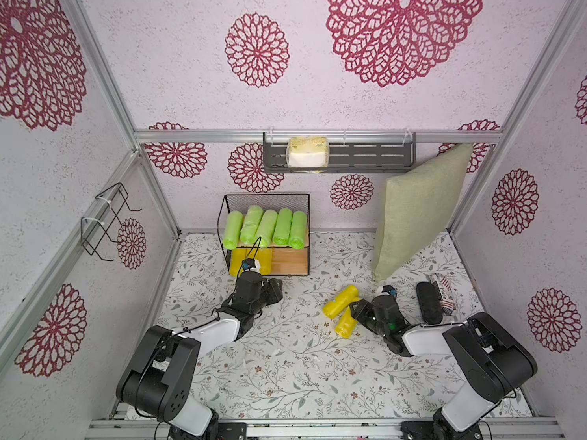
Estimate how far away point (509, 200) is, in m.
0.963
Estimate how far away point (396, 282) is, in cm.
107.6
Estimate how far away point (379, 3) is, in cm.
70.7
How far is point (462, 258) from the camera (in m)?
1.210
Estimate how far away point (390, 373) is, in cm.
86.5
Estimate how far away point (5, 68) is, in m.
0.551
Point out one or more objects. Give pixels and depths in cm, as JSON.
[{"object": "black oval object", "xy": [429, 301], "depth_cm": 99.8}, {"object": "green cushion pillow", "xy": [417, 204], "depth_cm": 86.2}, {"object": "aluminium base rail", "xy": [97, 438], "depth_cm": 76.5}, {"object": "white yellow sponge block", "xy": [304, 153], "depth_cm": 92.6}]
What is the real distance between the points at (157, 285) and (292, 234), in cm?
58.4
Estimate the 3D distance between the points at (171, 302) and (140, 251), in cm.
21.2
